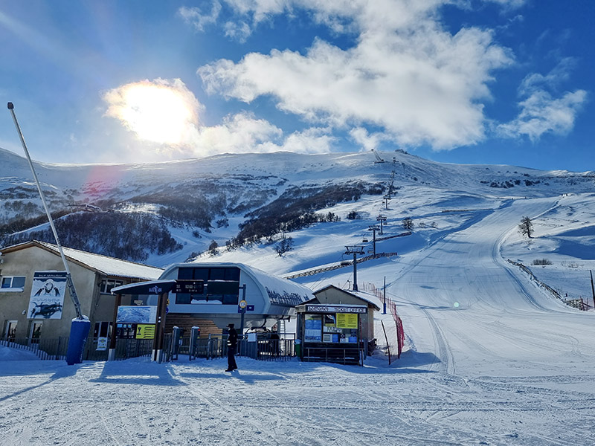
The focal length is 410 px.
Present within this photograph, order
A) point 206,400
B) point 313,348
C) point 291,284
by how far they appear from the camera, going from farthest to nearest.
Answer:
point 291,284 > point 313,348 > point 206,400

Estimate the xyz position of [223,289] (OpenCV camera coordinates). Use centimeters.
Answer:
(-425, 385, 2397)

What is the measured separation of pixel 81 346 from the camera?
46.8ft

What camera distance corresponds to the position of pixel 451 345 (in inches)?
842

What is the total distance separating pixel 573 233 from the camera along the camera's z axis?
228ft

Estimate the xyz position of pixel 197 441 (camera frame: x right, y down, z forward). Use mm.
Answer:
(-1392, 3058, 5809)

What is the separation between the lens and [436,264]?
56126 mm

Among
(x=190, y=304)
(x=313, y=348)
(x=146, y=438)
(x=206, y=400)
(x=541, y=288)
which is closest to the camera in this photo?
(x=146, y=438)

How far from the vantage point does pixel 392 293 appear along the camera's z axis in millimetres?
44066

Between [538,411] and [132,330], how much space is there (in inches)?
563

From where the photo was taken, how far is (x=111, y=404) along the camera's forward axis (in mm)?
7919

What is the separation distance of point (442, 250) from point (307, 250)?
21.6 m

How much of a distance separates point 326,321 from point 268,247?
5824 cm

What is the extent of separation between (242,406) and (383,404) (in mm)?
2871

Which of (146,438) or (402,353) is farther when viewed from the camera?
(402,353)

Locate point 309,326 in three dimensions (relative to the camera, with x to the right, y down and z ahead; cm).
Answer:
(50, 444, 1771)

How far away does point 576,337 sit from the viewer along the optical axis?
2210 cm

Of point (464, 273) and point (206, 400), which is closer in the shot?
point (206, 400)

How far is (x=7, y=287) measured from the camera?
943 inches

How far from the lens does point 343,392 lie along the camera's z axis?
977cm

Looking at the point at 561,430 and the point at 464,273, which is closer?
the point at 561,430

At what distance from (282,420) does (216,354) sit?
36.8 ft

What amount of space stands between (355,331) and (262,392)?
865 centimetres
